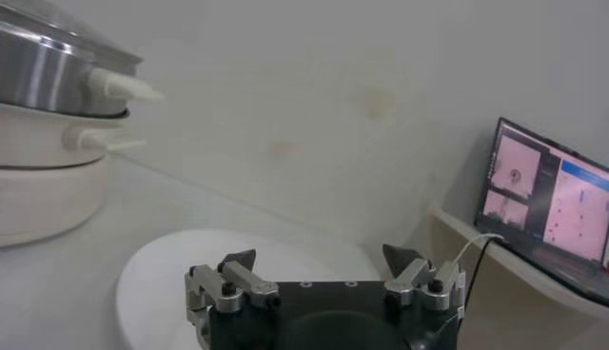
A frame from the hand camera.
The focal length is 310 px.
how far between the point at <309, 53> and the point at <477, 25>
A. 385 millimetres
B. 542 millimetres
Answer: A. 385 millimetres
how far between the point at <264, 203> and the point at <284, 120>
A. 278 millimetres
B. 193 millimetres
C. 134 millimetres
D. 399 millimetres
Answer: B. 193 millimetres
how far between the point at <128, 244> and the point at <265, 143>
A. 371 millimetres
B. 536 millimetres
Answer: A. 371 millimetres
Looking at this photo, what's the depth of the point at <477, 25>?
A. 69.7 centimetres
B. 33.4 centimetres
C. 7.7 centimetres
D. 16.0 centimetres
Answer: A. 69.7 centimetres
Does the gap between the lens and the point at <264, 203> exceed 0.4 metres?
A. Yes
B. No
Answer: A. Yes
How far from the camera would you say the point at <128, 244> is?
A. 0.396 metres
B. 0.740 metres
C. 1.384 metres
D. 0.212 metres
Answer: A. 0.396 metres
